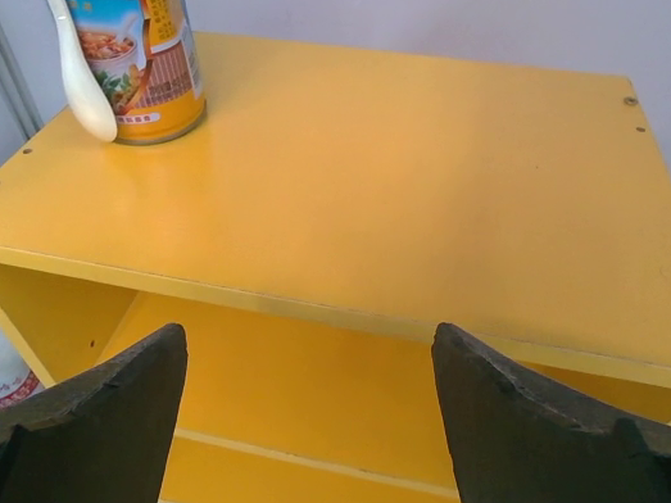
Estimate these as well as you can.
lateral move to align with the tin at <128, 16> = left: 0.081 m
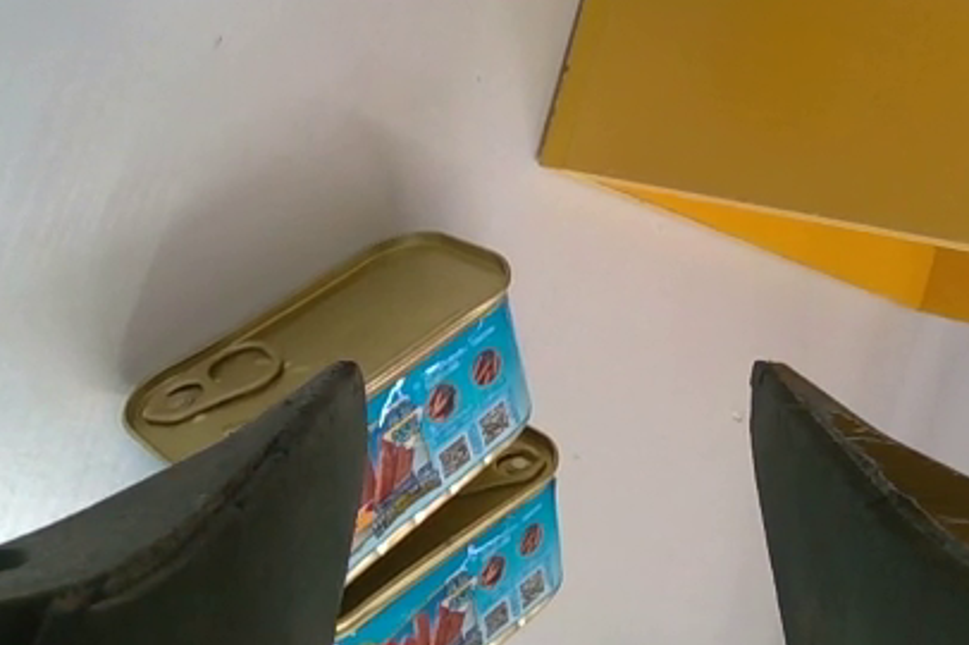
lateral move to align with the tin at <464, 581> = left: 0.027 m
